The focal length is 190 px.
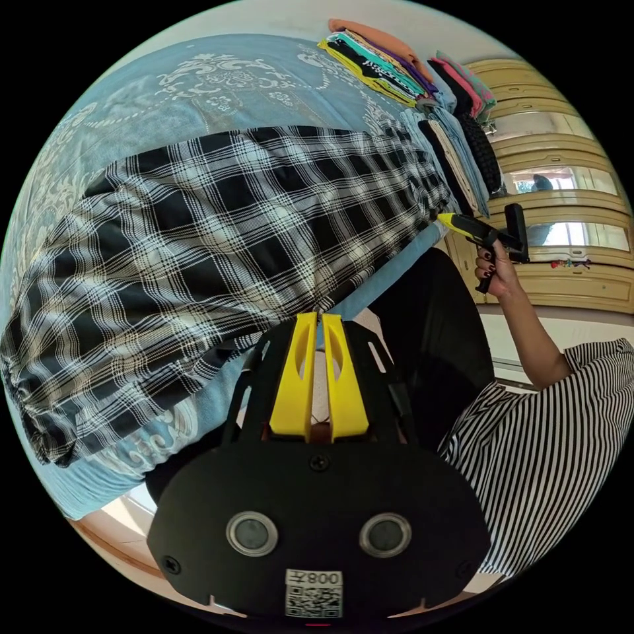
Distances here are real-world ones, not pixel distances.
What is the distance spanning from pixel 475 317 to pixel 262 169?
1.415 ft

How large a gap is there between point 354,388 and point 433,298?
1.044ft

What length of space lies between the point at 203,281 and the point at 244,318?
51 millimetres

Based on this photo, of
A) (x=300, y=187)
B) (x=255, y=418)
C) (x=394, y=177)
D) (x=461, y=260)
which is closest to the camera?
(x=255, y=418)

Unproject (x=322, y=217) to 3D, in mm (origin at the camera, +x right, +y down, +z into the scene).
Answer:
(3, -125, 201)

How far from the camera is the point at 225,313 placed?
0.508ft

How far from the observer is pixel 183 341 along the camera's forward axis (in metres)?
0.14

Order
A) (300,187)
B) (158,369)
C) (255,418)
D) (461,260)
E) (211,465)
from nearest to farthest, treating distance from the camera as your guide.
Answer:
(211,465) < (255,418) < (158,369) < (300,187) < (461,260)

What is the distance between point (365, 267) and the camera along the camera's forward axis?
227 millimetres

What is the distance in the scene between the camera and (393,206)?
263 millimetres

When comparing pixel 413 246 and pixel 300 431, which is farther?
pixel 413 246

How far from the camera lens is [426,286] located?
1.049ft

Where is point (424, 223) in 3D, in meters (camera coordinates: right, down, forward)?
(0.208, -0.197, 0.304)

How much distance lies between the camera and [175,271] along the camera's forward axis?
0.13m

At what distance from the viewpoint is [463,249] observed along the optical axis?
1.03 meters

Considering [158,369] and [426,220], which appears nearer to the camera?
[158,369]

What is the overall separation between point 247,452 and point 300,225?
20.4 cm

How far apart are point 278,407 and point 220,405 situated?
12.2 centimetres

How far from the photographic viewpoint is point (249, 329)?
161 mm

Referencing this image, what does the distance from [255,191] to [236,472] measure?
0.23m

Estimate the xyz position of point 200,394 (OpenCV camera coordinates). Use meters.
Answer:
(-0.108, 0.065, 0.141)

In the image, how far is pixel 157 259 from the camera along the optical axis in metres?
0.12

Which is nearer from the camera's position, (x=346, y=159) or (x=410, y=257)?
(x=346, y=159)
